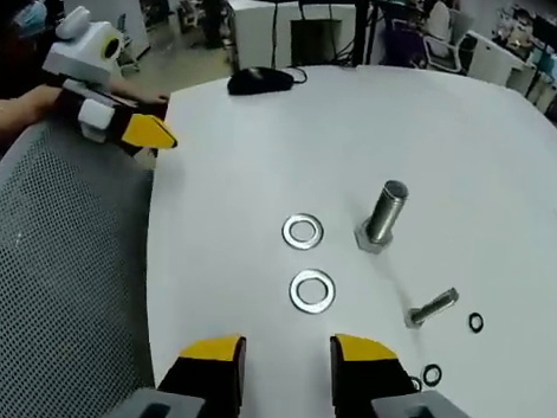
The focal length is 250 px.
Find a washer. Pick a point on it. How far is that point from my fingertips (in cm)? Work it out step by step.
Where the fingertips would meet: at (297, 329), depth ≈ 12.8 cm
Washer: at (308, 275), depth ≈ 19.3 cm
Forward = object depth - fingertip depth = 19.3 - 12.8 = 6.5 cm
Right of the fingertips ≈ 1.3 cm
Down from the fingertips ≈ -1.8 cm
Distance = sqrt(forward^2 + right^2 + down^2) = sqrt(6.5^2 + 1.3^2 + (-1.8)^2) = 6.9 cm
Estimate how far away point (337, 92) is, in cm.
36.0
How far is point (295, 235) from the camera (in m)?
0.214
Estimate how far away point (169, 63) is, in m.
2.653
